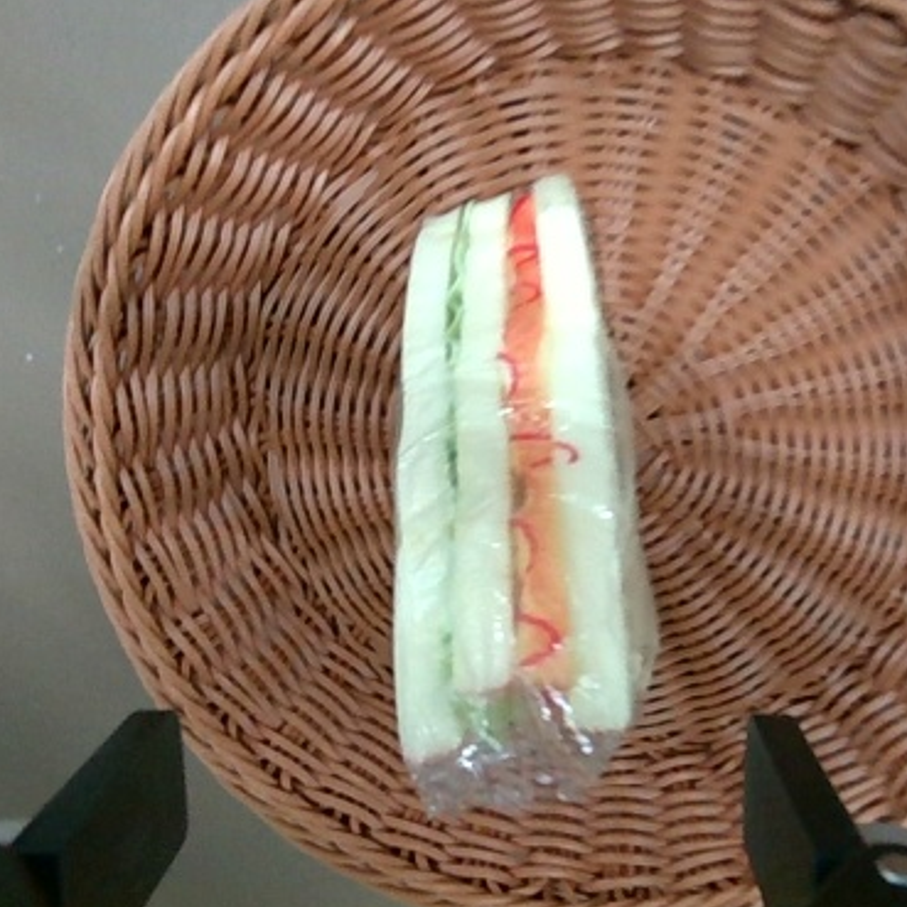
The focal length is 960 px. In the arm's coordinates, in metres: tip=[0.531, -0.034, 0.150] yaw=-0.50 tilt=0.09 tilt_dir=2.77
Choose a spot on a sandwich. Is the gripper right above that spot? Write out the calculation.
Sandwich: pixel (512, 485)
Spot straight below the gripper: (492, 663)
Error right in the image ≈ 0.002 m
Error up in the image ≈ 0.030 m
Image right, in the arm's axes = (cos(yaw), sin(yaw)) = (cos(-0.50), sin(-0.50)) = (0.878, -0.479)
Image up, in the arm's axes = (-sin(yaw), cos(yaw)) = (0.479, 0.878)
Move = error right × image right + error up × image up = 0.002 × (0.878, -0.479) + 0.030 × (0.479, 0.878) = (0.016, 0.025) m
New position = tip + move = (0.531, -0.034) + (0.016, 0.025) = (0.547, -0.009) m
Length of the move = √(0.016² + 0.025²) = 0.030 m
Lined up (within 0.02 m)? 0.030 ≥ 0.02, so no
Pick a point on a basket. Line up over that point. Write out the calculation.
Basket: pixel (905, 313)
Spot straight below the gripper: (492, 663)
Error right in the image ≈ 0.107 m
Error up in the image ≈ 0.062 m
Image right, in the arm's axes = (cos(yaw), sin(yaw)) = (cos(-0.50), sin(-0.50)) = (0.878, -0.479)
Image up, in the arm's axes = (-sin(yaw), cos(yaw)) = (0.479, 0.878)
Move = error right × image right + error up × image up = 0.107 × (0.878, -0.479) + 0.062 × (0.479, 0.878) = (0.124, 0.003) m
New position = tip + move = (0.531, -0.034) + (0.124, 0.003) = (0.655, -0.031) m
Length of the move = √(0.124² + 0.003²) = 0.124 m
Already lined up (within 0.02 m)? 0.124 ≥ 0.02, so no
